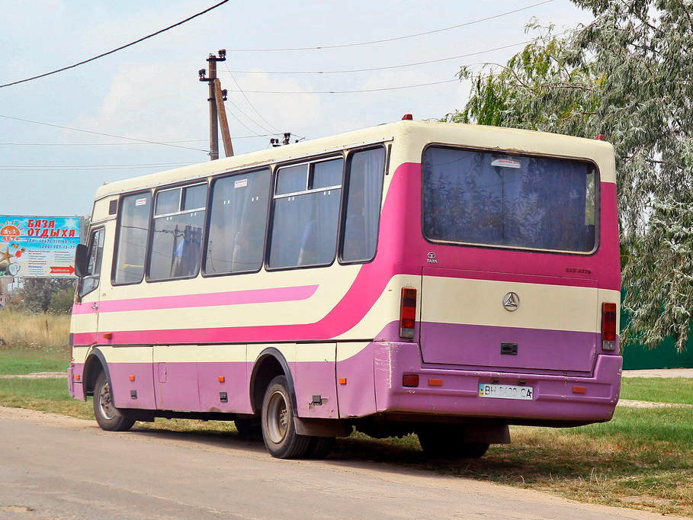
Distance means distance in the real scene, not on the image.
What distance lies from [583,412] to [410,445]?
3.83m

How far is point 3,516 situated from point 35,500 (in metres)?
0.64

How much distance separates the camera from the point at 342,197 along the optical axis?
11431mm

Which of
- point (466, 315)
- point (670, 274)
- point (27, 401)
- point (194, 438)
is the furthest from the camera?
point (27, 401)

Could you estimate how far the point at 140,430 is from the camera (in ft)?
53.3

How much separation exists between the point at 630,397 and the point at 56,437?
42.3ft

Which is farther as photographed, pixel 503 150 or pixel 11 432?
pixel 11 432

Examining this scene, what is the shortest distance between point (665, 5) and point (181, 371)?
756 cm

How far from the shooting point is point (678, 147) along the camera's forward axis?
13451 millimetres

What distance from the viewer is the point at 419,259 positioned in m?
10.6

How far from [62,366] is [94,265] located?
19.0 meters

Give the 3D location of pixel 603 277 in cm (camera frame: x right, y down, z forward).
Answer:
(252, 18, 1134)

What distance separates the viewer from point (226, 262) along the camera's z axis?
13.2 metres

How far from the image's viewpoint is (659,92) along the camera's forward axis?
14.3 meters

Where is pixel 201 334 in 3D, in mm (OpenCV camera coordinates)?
(-1699, 872, 13468)

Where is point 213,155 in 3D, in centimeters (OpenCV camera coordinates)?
(-356, -280, 3062)

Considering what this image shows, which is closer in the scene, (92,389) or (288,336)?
(288,336)

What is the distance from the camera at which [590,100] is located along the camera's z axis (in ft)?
53.9

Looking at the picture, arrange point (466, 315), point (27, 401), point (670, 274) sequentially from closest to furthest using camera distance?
point (466, 315) < point (670, 274) < point (27, 401)

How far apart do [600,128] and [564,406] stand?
5174mm

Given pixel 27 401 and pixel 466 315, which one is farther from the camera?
pixel 27 401

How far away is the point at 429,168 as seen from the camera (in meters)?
10.8

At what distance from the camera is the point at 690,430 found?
1535cm
